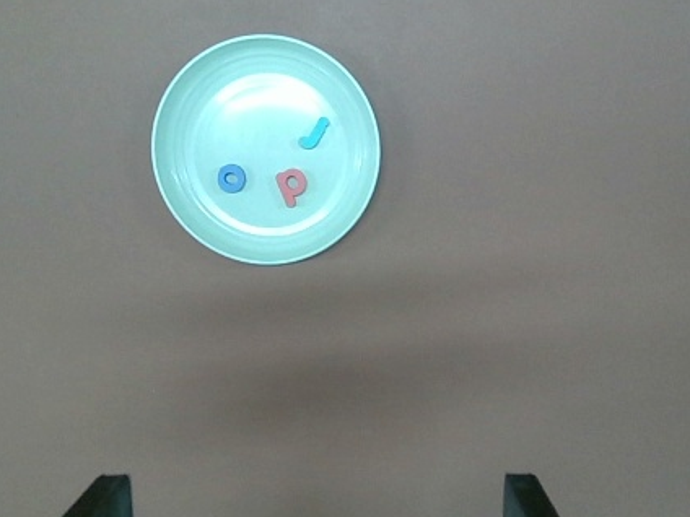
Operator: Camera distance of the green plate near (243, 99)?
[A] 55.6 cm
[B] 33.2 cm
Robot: A
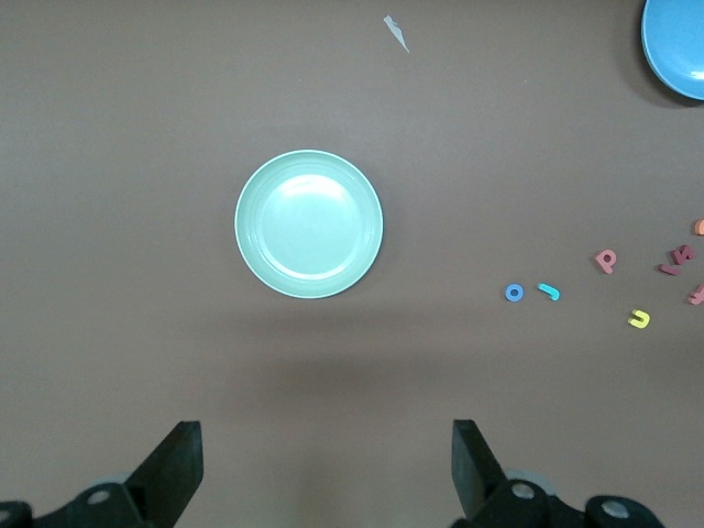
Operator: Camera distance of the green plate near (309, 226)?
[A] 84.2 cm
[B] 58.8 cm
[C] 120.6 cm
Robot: B
